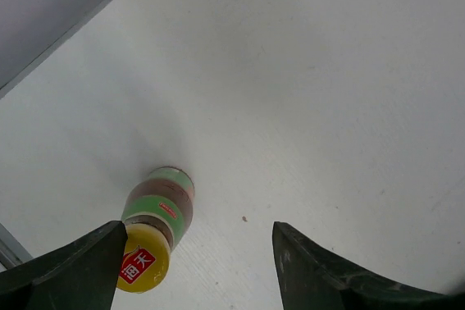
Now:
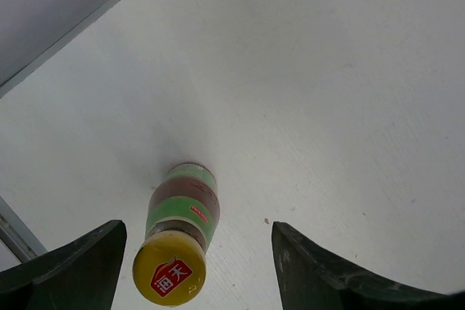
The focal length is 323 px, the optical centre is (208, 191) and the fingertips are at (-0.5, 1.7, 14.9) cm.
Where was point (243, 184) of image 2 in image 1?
[220, 185]
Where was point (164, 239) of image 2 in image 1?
[131, 230]
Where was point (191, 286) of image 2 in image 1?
[156, 273]
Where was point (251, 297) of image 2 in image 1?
[234, 294]
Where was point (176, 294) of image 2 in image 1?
[142, 280]
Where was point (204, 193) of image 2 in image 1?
[175, 192]
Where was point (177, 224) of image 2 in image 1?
[144, 218]
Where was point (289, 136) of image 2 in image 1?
[261, 137]
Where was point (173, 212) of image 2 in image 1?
[142, 209]
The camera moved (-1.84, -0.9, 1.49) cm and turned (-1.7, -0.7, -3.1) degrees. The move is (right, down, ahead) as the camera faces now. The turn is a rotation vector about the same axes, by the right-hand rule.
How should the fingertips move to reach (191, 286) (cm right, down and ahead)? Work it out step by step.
In image 1: (156, 273)
Lens distortion: small
Without the rotation = (156, 273) rotated by (1.7, 0.7, 3.1) degrees = (156, 260)
Parallax in x = 156 − 191 = -35 px
Pixels from centre = 156 − 208 = -52 px
Depth = (focal length × move right − pixels from centre × move ahead) ÷ parallax = (323 × (-1.84) − (-52) × 1.49) ÷ (-35) = (-594.32 − (-77.48)) ÷ (-35) = -516.84 ÷ (-35) = 14.8 cm
Right of the camera = (x − centre x) × depth ÷ focal length = (191 − 208) × 14.8 ÷ 323 = -0.8 cm
Down from the camera = (y − centre y) × depth ÷ focal length = (286 − 191) × 14.8 ÷ 323 = 4.4 cm
Offset = (right, down, depth) − fingertips = (-0.8, 4.4, 14.8) − (-0.5, 1.7, 14.9) = (-0.3, 2.7, -0.1) cm
If I closed now, would that point be between the fingertips? maybe
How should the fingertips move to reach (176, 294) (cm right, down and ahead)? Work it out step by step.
In image 1: (142, 280)
Lens distortion: small
Without the rotation = (142, 280) rotated by (1.7, 0.7, 3.1) degrees = (142, 266)
Parallax in x = 142 − 176 = -34 px
Pixels from centre = 142 − 208 = -66 px
Depth = (focal length × move right − pixels from centre × move ahead) ÷ parallax = (323 × (-1.84) − (-66) × 1.49) ÷ (-34) = (-594.32 − (-98.34)) ÷ (-34) = -495.98 ÷ (-34) = 14.6 cm
Right of the camera = (x − centre x) × depth ÷ focal length = (176 − 208) × 14.6 ÷ 323 = -1.4 cm
Down from the camera = (y − centre y) × depth ÷ focal length = (294 − 191) × 14.6 ÷ 323 = 4.7 cm
Offset = (right, down, depth) − fingertips = (-1.4, 4.7, 14.6) − (-0.5, 1.7, 14.9) = (-0.9, 3.0, -0.3) cm
If I closed now, would that point be between the fingertips? maybe
